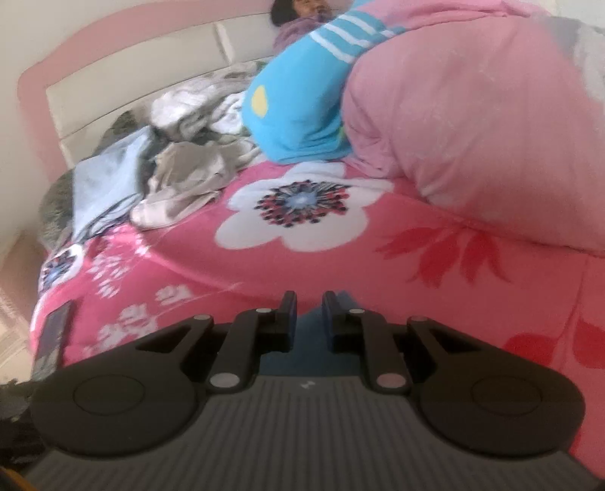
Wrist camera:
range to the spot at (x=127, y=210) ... 44 cm.
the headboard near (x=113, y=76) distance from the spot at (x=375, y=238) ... 90 cm.
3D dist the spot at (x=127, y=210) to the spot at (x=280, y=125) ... 31 cm.
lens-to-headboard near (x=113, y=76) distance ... 62 cm.
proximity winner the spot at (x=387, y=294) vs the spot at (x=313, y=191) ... The spot at (x=387, y=294).
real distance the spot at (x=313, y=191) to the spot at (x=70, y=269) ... 45 cm.
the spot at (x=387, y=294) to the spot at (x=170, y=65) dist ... 94 cm.
